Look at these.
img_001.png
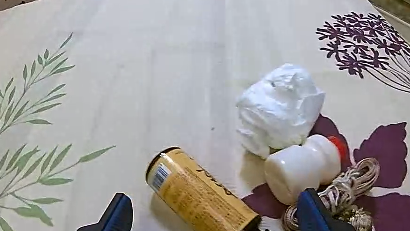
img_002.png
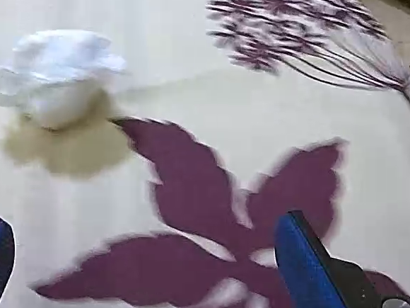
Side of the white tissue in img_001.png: right.
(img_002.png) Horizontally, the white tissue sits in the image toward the left.
